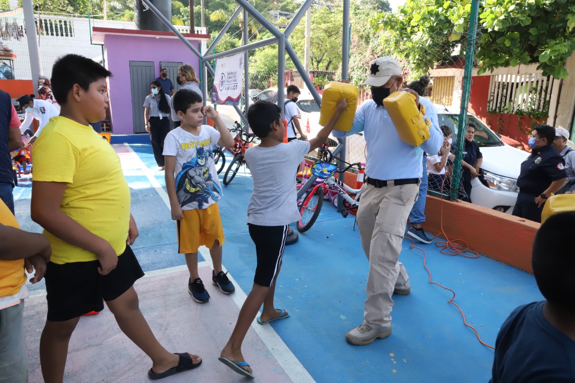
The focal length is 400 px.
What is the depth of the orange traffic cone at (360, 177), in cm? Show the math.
Edges: (362, 162), (358, 189)
Physical span ~ 34.6 cm
Span in the image = sqrt((362 - 358)**2 + (189 - 162)**2) = 27 px
Depth = focal length * physical span / span in the image = 400 * 34.6 / 27 = 512.6 cm
